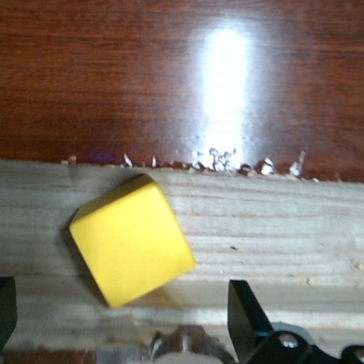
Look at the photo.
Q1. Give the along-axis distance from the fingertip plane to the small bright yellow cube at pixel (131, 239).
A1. About 1.9 cm along the axis.

